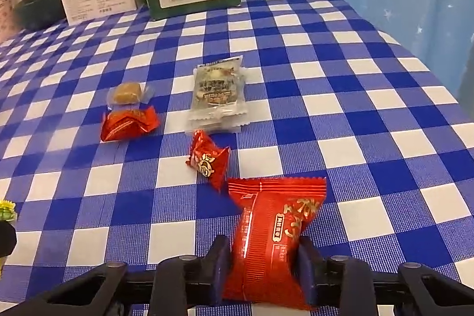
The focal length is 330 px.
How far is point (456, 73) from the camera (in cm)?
79.4
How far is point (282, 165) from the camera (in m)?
0.217
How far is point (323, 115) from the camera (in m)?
0.250
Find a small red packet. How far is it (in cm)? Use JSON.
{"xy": [279, 206], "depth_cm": 14.1}
